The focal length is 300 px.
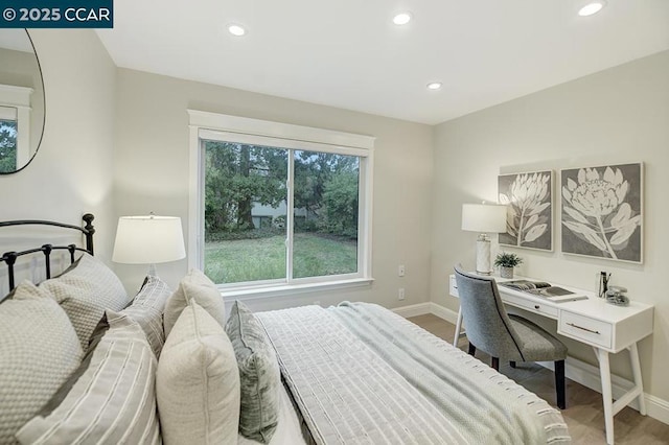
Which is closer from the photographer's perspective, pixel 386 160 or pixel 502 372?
pixel 502 372

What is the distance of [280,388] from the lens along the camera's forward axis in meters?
1.28

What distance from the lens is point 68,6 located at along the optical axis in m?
1.45

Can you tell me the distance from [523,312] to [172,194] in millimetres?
3481

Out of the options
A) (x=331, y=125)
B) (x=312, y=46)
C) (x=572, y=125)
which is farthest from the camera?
(x=331, y=125)

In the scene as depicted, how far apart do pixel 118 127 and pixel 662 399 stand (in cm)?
450

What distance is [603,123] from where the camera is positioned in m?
2.33

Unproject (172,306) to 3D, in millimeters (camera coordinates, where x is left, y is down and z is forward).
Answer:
(682, 356, 1255)

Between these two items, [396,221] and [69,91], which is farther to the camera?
[396,221]

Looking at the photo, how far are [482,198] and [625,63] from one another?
4.96 feet

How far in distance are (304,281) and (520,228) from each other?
2.25 m

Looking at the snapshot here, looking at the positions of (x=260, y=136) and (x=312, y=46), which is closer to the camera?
(x=312, y=46)

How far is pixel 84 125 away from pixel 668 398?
4186 mm

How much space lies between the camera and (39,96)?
1.30 metres

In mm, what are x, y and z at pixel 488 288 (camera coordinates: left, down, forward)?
(-1068, 460, 2057)

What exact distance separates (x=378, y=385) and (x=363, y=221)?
2.44 m

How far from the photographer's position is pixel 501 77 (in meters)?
2.50

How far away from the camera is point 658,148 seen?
2064 millimetres

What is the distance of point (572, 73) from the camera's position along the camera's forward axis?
7.88 ft

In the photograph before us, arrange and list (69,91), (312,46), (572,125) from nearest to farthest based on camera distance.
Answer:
(69,91)
(312,46)
(572,125)

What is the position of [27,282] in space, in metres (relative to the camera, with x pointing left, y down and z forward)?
(0.97, 0.19, 0.94)

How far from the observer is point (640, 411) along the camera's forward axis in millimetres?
2105

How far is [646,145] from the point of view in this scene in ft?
6.95
